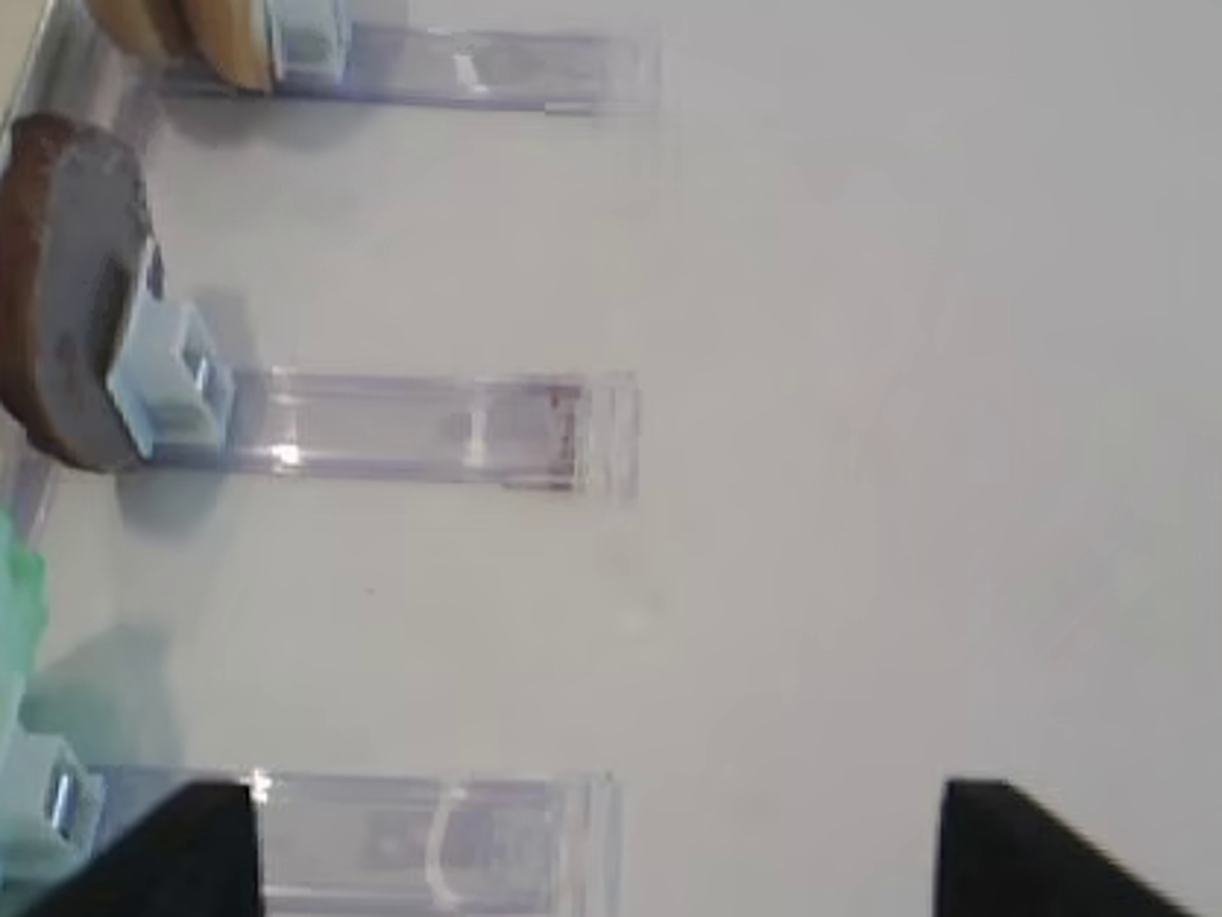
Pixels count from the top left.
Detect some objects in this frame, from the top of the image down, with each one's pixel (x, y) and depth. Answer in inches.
clear plastic rail: [581, 74], 19.3 in
clear plastic rail: [508, 432], 16.5 in

